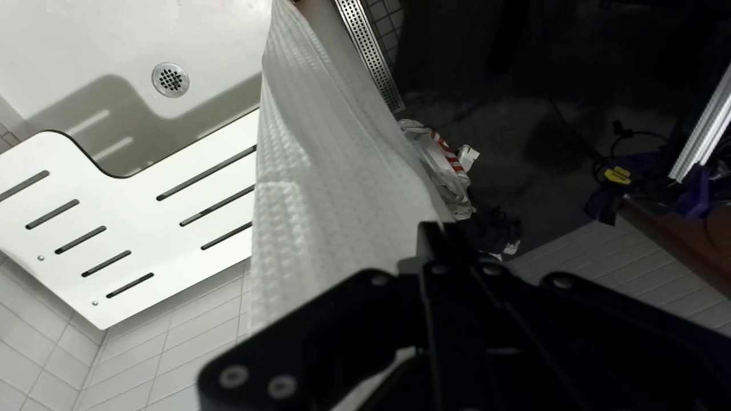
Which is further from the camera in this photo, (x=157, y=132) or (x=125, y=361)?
(x=157, y=132)

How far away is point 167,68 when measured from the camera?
1.394 meters

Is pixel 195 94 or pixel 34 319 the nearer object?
pixel 34 319

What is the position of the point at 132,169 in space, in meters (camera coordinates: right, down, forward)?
(-0.852, -0.133, 1.530)

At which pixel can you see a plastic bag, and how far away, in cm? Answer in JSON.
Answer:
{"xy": [445, 170], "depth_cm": 150.2}

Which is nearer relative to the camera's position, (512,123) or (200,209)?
(200,209)

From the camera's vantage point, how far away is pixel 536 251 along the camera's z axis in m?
2.088

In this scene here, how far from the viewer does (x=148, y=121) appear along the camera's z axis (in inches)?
57.61

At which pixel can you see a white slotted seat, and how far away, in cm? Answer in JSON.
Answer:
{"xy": [142, 229], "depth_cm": 111.1}

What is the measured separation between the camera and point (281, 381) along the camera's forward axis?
84 mm

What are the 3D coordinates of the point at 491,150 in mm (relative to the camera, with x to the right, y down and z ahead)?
(520, -230, 1741)

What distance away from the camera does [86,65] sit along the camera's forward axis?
133.6 cm

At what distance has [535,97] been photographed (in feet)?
5.404

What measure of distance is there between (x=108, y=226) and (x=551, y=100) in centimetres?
159.8

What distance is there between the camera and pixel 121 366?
1146mm

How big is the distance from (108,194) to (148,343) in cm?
43.5

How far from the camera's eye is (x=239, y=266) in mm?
1279

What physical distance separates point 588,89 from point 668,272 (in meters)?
0.807

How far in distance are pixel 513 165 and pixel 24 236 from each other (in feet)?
5.541
